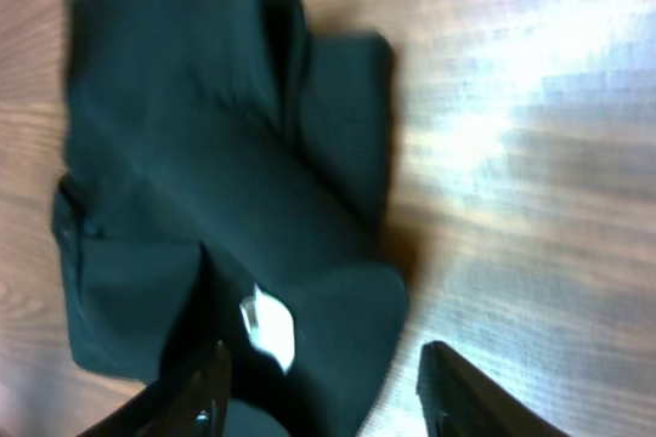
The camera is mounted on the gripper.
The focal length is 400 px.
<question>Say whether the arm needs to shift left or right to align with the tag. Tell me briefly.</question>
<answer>Easy: left.</answer>
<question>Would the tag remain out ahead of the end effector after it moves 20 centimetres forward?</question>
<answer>no</answer>
